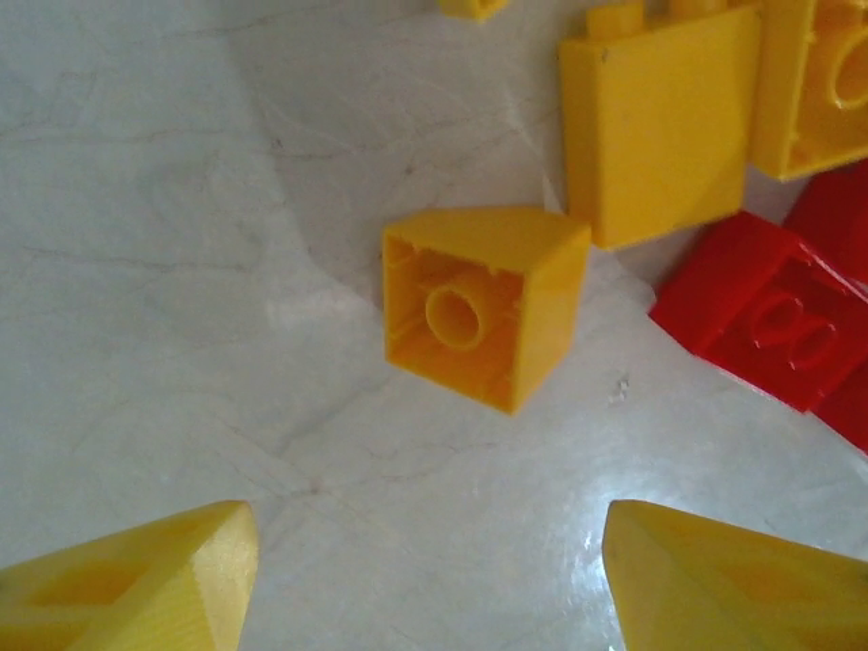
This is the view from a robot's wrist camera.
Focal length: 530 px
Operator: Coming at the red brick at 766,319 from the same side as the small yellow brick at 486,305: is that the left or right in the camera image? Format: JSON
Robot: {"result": "left"}
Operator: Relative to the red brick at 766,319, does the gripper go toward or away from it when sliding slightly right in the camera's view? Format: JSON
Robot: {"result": "toward"}
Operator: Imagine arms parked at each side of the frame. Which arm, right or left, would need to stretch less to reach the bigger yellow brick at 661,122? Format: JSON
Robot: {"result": "right"}
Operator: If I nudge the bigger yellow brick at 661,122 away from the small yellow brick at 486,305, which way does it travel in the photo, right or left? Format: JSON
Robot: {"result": "right"}
